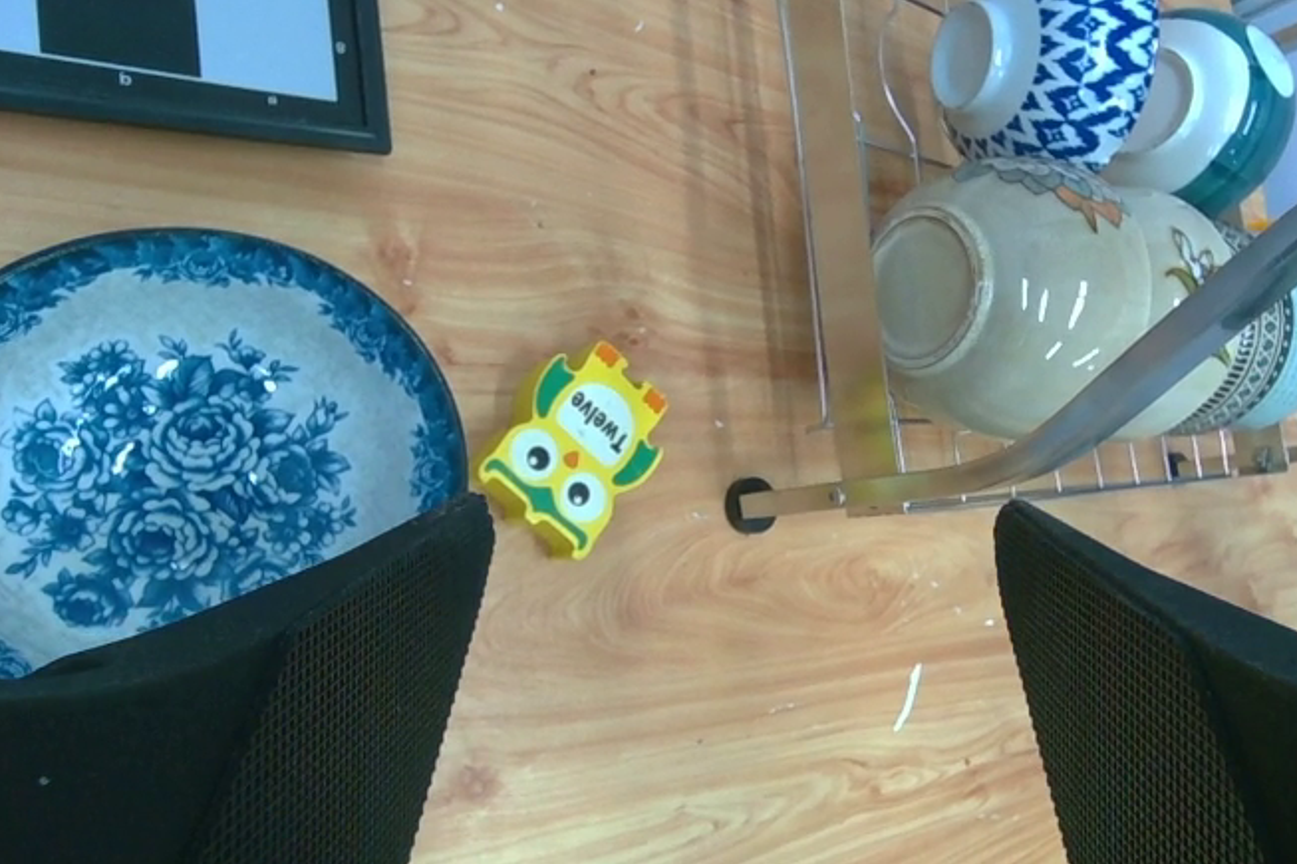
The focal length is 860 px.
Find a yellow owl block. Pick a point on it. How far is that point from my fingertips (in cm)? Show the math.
Where the fingertips would meet: pixel (738, 509), depth ~ 14.9 cm
Yellow owl block: pixel (571, 457), depth ~ 29.3 cm
Forward = object depth - fingertip depth = 29.3 - 14.9 = 14.4 cm
Right of the fingertips ~ -5.8 cm
Down from the fingertips ~ 0.1 cm
Distance = sqrt(forward**2 + right**2 + down**2) = sqrt(14.4**2 + (-5.8)**2 + 0.1**2) = 15.5 cm
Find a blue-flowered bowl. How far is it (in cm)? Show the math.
Location: (1045, 46)
Edge pixels: (936, 37), (1154, 53)
Apparent span = sqrt((1154 - 936)**2 + (53 - 37)**2) = 219 px
True span ~ 9.3 cm
Distance = focal length * true span / apparent span = 860 * 9.3 / 219 = 36.5 cm
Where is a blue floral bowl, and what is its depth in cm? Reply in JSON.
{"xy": [173, 414], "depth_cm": 22.9}
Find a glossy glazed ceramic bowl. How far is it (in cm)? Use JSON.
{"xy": [1208, 136], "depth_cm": 42.0}
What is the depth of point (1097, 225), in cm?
29.5
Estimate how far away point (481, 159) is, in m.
0.31
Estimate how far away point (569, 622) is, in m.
0.30
